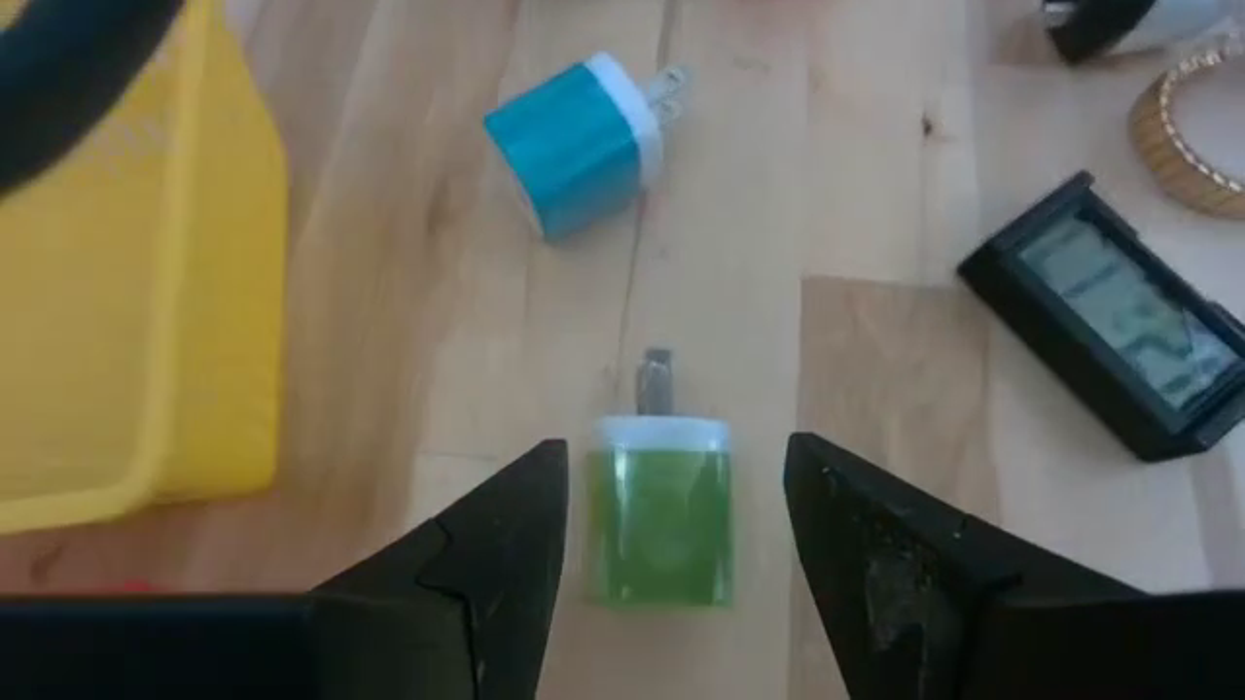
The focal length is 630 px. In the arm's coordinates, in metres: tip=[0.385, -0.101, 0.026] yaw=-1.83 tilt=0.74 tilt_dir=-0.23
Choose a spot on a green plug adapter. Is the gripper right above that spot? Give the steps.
Green plug adapter: pixel (662, 510)
Where the gripper would land: (683, 470)
Error right in the picture ~ -0.005 m
Error up in the picture ~ -0.006 m
Picture right, in the arm's axes = (cos(yaw), sin(yaw)) = (cos(-1.83), sin(-1.83)) = (-0.256, -0.967)
Picture up, in the arm's axes = (-sin(yaw), cos(yaw)) = (0.967, -0.256)
Move = error right * picture right + error up * picture up = -0.005 * (-0.256, -0.967) + (-0.006) * (0.967, -0.256) = (-0.005, 0.006) m
New position = tip + move = (0.385, -0.101) + (-0.005, 0.006) = (0.380, -0.095) m
Distance to move = sqrt((-0.005)**2 + 0.006**2) = 0.008 m
Lined up (within 0.02 m)? 0.008 < 0.02, so yes
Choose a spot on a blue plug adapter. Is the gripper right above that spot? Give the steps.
Blue plug adapter: pixel (576, 142)
Where the gripper would land: (683, 470)
Error right in the picture ~ -0.021 m
Error up in the picture ~ 0.073 m
Picture right, in the arm's axes = (cos(yaw), sin(yaw)) = (cos(-1.83), sin(-1.83)) = (-0.256, -0.967)
Picture up, in the arm's axes = (-sin(yaw), cos(yaw)) = (0.967, -0.256)
Move = error right * picture right + error up * picture up = -0.021 * (-0.256, -0.967) + 0.073 * (0.967, -0.256) = (0.076, 0.002) m
New position = tip + move = (0.385, -0.101) + (0.076, 0.002) = (0.461, -0.099) m
Distance to move = sqrt(0.076**2 + 0.002**2) = 0.076 m
Lined up (within 0.02 m)? 0.076 >= 0.02, so no
